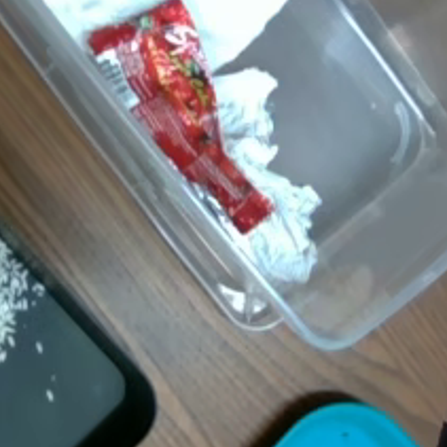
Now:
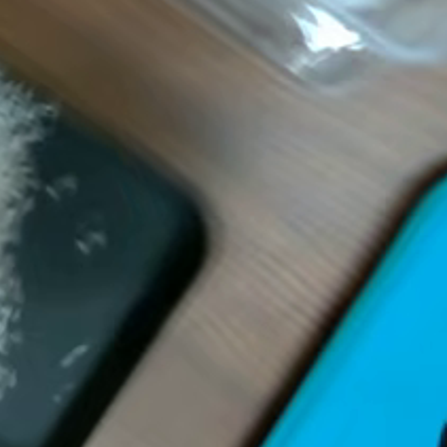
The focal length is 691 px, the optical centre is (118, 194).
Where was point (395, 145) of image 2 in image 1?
[282, 377]
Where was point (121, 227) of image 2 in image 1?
[74, 391]
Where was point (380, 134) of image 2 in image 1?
[274, 367]
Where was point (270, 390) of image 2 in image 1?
out of view
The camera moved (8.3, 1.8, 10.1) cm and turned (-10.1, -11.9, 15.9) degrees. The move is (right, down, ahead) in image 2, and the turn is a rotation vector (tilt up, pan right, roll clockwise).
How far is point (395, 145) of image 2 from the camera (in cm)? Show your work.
Match in image 1: (282, 377)
Lens distortion: small
Corrected for the turn = (282, 377) rotated by (10.1, 11.9, -15.9) degrees = (467, 187)
Disparity in x = 467 − 395 = 72 px
Pixels from centre = 467 − 118 = 349 px
Depth = (focal length × move right − pixels from centre × move ahead) ÷ disparity = (691 × 8.3 − 349 × 10.1) ÷ 72 = (5735.3 − 3524.9) ÷ 72 = 2210.4 ÷ 72 = 30.7 cm
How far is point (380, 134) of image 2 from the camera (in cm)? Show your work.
Match in image 1: (274, 367)
Lens distortion: small
Corrected for the turn = (274, 367) rotated by (10.1, 11.9, -15.9) degrees = (455, 179)
Disparity in x = 455 − 380 = 75 px
Pixels from centre = 455 − 118 = 337 px
Depth = (focal length × move right − pixels from centre × move ahead) ÷ disparity = (691 × 8.3 − 337 × 10.1) ÷ 75 = (5735.3 − 3403.7) ÷ 75 = 2331.6 ÷ 75 = 31.1 cm
